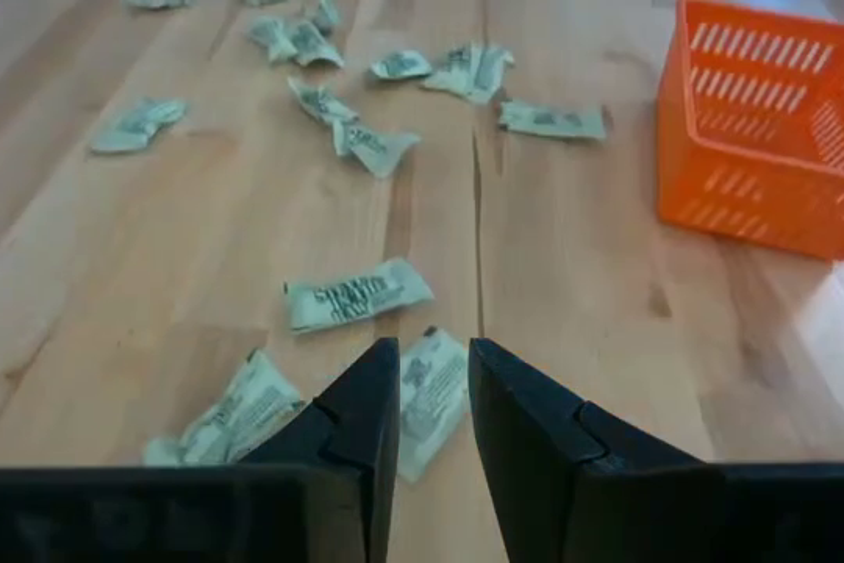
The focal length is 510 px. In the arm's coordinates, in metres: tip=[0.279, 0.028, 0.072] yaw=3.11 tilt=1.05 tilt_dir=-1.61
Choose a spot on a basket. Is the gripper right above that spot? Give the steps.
Basket: pixel (780, 93)
Going straight down, the gripper lands at: (427, 491)
Error right in the picture ≈ 0.228 m
Error up in the picture ≈ 0.232 m
Picture right, in the arm's axes = (cos(yaw), sin(yaw)) = (cos(3.11), sin(3.11)) = (-1.000, 0.032)
Picture up, in the arm's axes = (-sin(yaw), cos(yaw)) = (-0.032, -1.000)
Move = error right × picture right + error up × picture up = 0.228 × (-1.000, 0.032) + 0.232 × (-0.032, -1.000) = (-0.235, -0.225) m
Target = tip + move = (0.279, 0.028) + (-0.235, -0.225) = (0.044, -0.197) m
Length of the move = √((-0.235)² + (-0.225)²) = 0.325 m
Lined up (within 0.02 m)? 0.325 ≥ 0.02, so no
